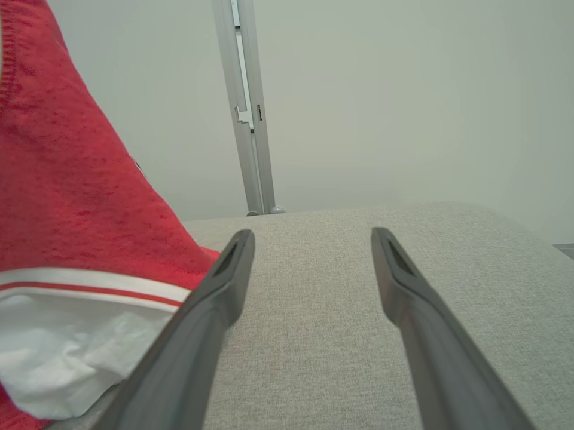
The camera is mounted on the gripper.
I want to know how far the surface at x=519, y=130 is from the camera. Its depth is about 0.674 meters.
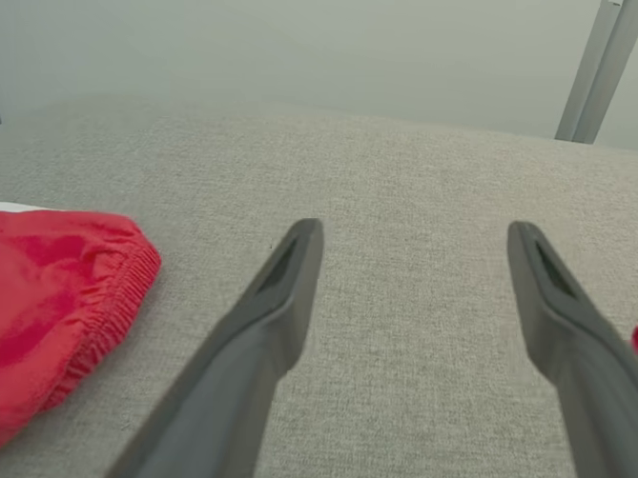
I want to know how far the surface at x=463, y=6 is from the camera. Its depth is about 0.633 meters.
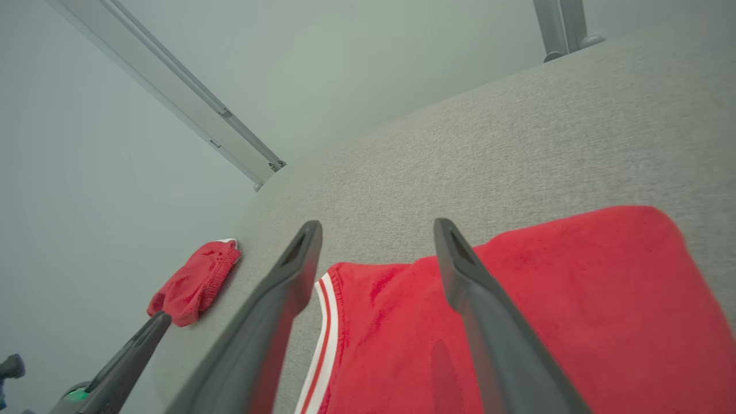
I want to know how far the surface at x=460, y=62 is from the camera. Its depth is about 0.633 meters.
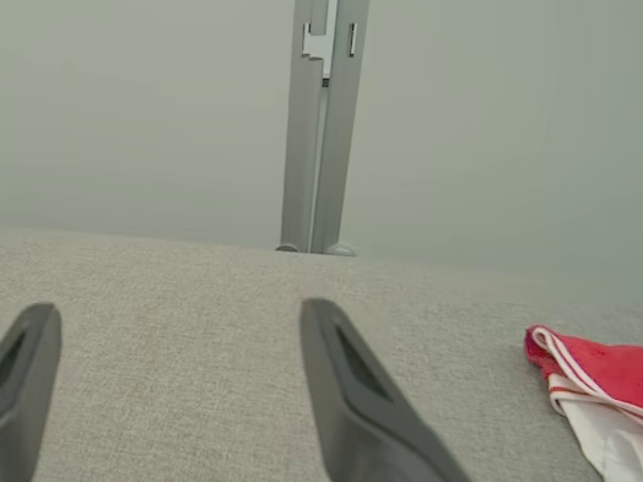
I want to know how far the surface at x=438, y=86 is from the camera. Its depth is about 0.723 meters.
